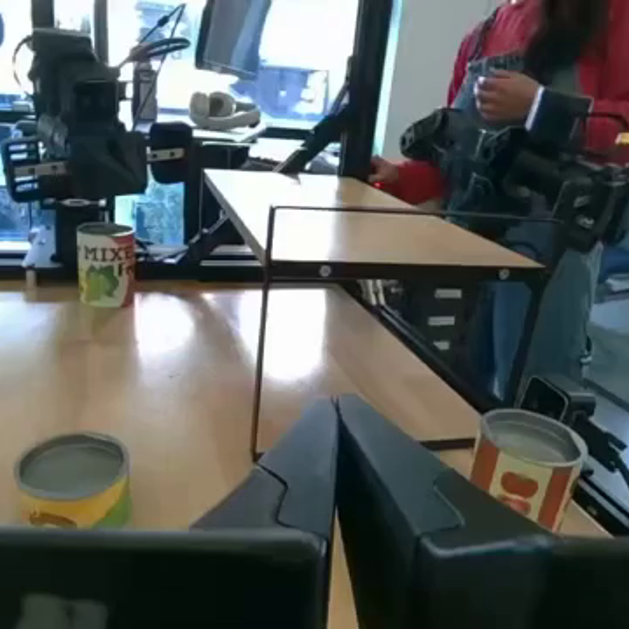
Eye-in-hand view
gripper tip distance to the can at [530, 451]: 11 inches.
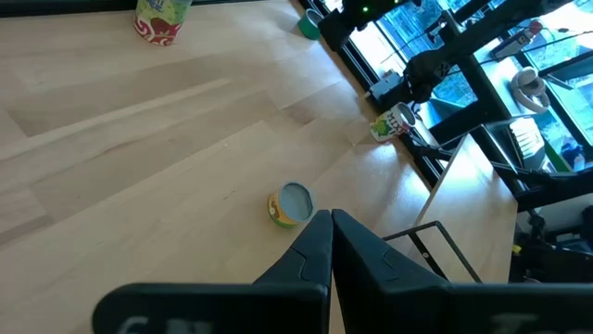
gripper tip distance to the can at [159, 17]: 17 inches.
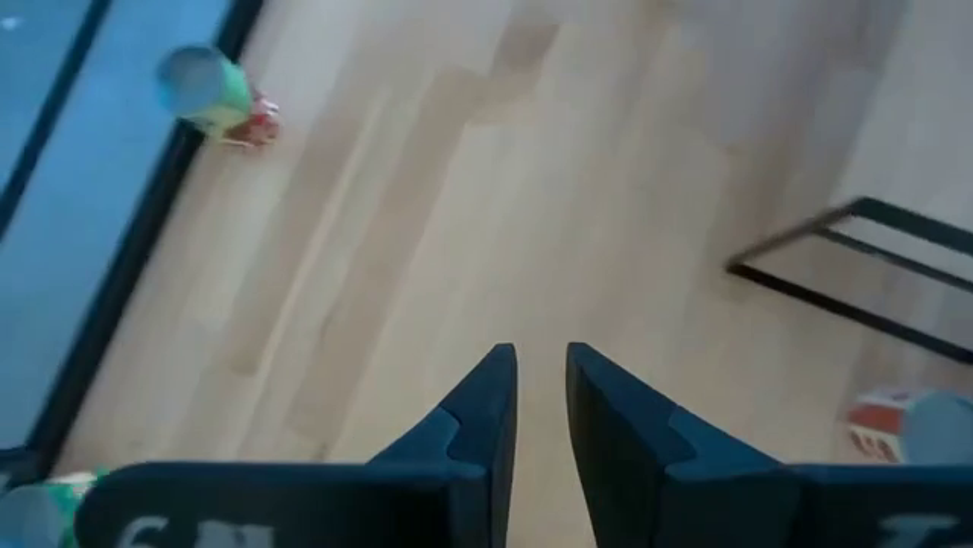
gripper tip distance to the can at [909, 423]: 14 inches.
